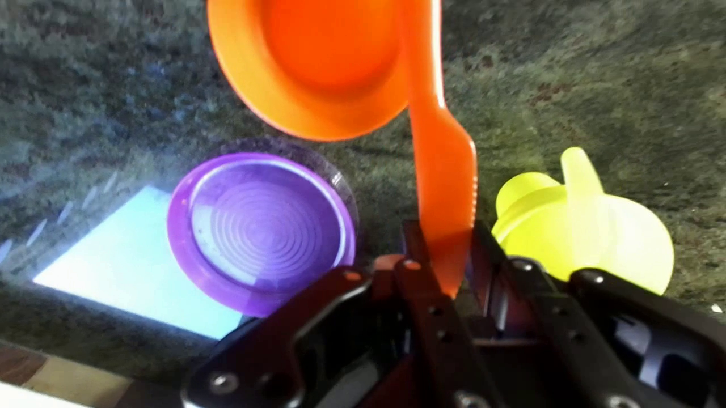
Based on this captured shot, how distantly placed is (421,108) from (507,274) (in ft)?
0.210

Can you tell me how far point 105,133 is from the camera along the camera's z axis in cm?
38.5

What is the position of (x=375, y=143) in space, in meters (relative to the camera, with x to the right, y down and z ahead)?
(0.009, -0.057, 0.378)

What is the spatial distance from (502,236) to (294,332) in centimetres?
20.6

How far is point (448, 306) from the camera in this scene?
0.099 m

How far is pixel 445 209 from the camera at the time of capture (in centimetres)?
15.7

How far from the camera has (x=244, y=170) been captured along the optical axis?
0.392 metres

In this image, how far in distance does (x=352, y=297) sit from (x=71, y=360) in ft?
1.902

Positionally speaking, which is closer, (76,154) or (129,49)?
(129,49)

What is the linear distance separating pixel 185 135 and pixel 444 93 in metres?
0.237

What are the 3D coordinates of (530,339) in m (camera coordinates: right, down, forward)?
(0.040, 0.032, 0.101)

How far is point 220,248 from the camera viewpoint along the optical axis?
17.14 inches

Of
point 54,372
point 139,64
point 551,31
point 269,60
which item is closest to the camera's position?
point 269,60

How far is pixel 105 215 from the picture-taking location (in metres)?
0.426

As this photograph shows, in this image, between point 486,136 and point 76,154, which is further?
point 76,154

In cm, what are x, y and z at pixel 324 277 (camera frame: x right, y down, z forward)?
(-1.2, 2.1, 11.9)

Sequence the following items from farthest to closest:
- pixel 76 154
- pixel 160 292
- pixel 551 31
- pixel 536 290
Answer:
pixel 160 292, pixel 76 154, pixel 551 31, pixel 536 290

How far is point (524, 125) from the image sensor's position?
1.197 ft

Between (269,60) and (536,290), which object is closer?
(536,290)

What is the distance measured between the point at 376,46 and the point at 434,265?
0.161m

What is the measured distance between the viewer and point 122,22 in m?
0.340

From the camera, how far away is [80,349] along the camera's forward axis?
51.7 centimetres

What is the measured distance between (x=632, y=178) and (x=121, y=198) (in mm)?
490
